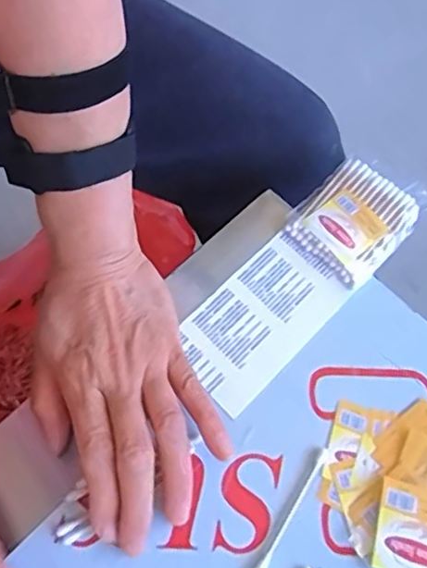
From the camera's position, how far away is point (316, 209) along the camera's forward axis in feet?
1.321

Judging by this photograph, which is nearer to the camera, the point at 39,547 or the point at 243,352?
the point at 39,547

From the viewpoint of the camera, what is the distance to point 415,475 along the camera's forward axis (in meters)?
0.352

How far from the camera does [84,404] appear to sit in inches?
13.08

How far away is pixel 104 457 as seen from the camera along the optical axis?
0.324 meters

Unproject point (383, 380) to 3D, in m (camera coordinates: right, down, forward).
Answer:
(0.096, 0.052, 0.376)

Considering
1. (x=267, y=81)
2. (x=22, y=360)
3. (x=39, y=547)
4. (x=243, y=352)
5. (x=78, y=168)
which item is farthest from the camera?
(x=22, y=360)

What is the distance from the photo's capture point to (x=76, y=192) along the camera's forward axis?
1.041 feet

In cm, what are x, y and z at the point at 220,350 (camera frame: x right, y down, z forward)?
(0.3, 3.7, 37.9)

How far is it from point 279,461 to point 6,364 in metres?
0.543

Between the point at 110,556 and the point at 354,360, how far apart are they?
0.561 ft

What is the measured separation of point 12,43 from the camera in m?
0.265

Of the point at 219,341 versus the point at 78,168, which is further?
the point at 219,341

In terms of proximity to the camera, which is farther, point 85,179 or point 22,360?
point 22,360

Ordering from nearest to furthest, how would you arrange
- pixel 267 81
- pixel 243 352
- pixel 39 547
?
pixel 39 547 < pixel 243 352 < pixel 267 81

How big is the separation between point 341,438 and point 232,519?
7.2 cm

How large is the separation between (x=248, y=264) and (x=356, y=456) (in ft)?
0.401

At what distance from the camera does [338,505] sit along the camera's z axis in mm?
353

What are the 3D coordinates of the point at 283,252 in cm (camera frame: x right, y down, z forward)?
(4.5, -2.3, 40.2)

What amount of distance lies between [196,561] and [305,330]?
0.136 m

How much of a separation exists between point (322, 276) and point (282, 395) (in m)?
0.078

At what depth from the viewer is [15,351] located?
813mm

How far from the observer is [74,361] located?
13.33 inches
